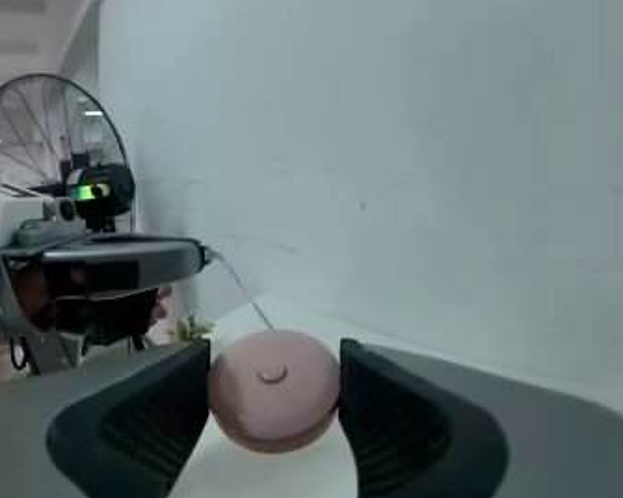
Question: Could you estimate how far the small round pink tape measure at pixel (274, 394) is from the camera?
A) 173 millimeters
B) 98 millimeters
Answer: B

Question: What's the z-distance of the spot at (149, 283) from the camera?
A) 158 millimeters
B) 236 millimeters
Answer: A

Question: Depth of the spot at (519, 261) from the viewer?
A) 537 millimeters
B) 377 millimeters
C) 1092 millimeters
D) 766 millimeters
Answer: B

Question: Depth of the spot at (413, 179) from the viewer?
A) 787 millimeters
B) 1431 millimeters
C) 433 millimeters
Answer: C

